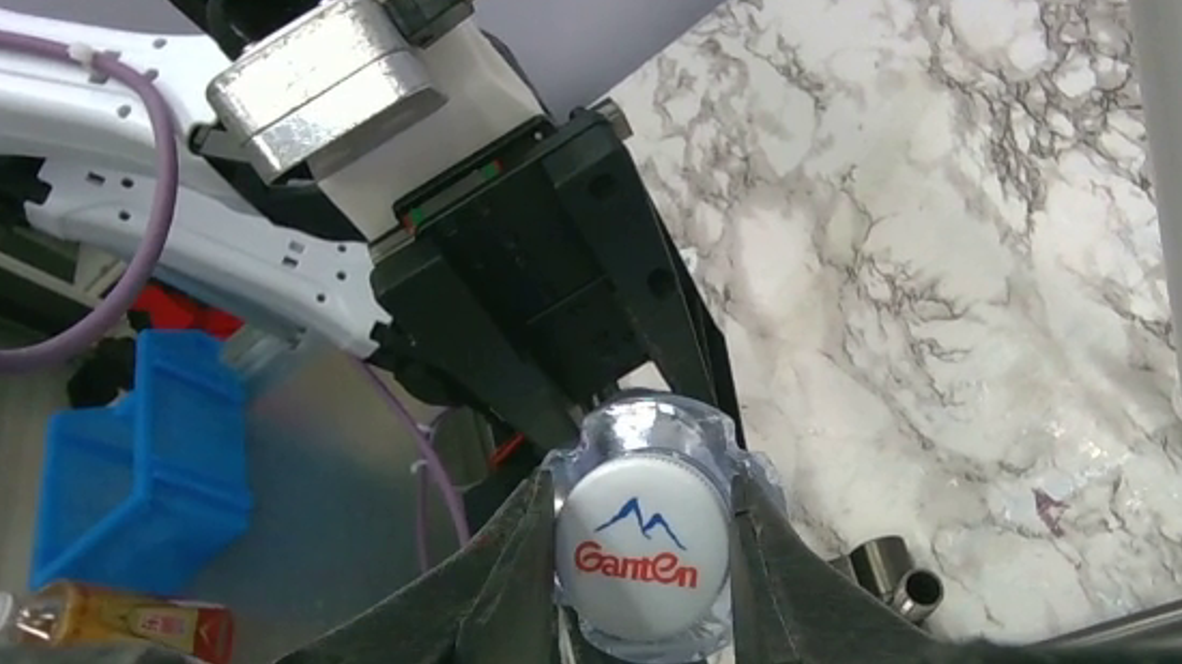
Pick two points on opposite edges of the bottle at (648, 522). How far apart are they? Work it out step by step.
Physical span ~ 5.1 cm
Edge pixels: (599, 647), (696, 403)
Apparent span = sqrt((696 - 599)**2 + (647 - 403)**2) = 263 px
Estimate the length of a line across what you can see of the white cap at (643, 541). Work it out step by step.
Physical span ~ 3.2 cm
Edge pixels: (643, 454), (643, 641)
Apparent span = 641 - 454 = 187 px
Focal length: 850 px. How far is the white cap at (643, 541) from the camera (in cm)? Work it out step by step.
Distance = focal length * physical span / apparent span = 850 * 3.2 / 187 = 14.5 cm
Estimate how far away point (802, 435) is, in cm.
52.0
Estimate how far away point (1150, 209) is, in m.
0.462
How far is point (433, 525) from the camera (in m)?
0.655
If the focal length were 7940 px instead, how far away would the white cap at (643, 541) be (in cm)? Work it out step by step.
Distance = focal length * physical span / apparent span = 7940 * 3.2 / 187 = 135.9 cm
